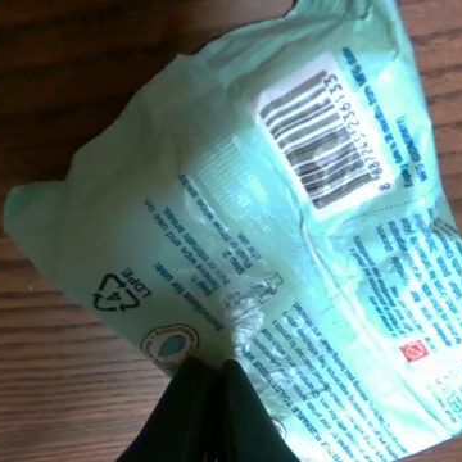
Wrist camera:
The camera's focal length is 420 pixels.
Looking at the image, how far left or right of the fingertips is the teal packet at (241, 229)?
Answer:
0.7 cm right, more or less.
